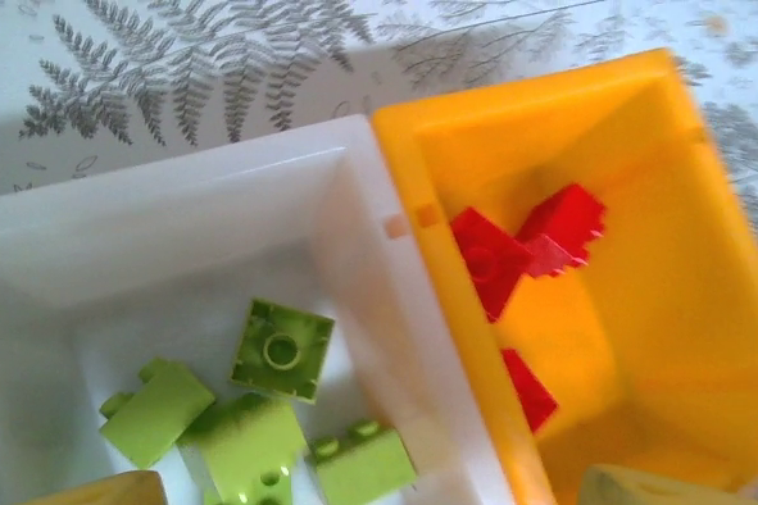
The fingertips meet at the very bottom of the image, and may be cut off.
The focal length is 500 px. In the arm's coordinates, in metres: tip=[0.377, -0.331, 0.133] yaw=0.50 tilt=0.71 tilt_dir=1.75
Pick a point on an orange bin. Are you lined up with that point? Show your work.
Orange bin: pixel (679, 333)
Spot straight below the gripper: (307, 457)
Error right in the picture ≈ 0.150 m
Error up in the picture ≈ 0.045 m
Picture right, in the arm's axes = (cos(yaw), sin(yaw)) = (cos(0.50), sin(0.50)) = (0.878, 0.479)
Picture up, in the arm's axes = (-sin(yaw), cos(yaw)) = (-0.479, 0.878)
Move = error right · picture right + error up · picture up = 0.150 · (0.878, 0.479) + 0.045 · (-0.479, 0.878) = (0.110, 0.111) m
Target = tip + move = (0.377, -0.331) + (0.110, 0.111) = (0.487, -0.220) m
Distance to move = √(0.110² + 0.111²) = 0.156 m
Lined up (within 0.02 m)? 0.156 ≥ 0.02, so no
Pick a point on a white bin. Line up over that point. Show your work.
White bin: pixel (103, 256)
Spot straight below the gripper: (307, 457)
Error right in the picture ≈ -0.064 m
Error up in the picture ≈ 0.060 m
Picture right, in the arm's axes = (cos(yaw), sin(yaw)) = (cos(0.50), sin(0.50)) = (0.878, 0.479)
Picture up, in the arm's axes = (-sin(yaw), cos(yaw)) = (-0.479, 0.878)
Move = error right · picture right + error up · picture up = -0.064 · (0.878, 0.479) + 0.060 · (-0.479, 0.878) = (-0.085, 0.022) m
Target = tip + move = (0.377, -0.331) + (-0.085, 0.022) = (0.292, -0.309) m
Distance to move = √((-0.085)² + 0.022²) = 0.088 m
Already lined up (within 0.02 m)? 0.088 ≥ 0.02, so no
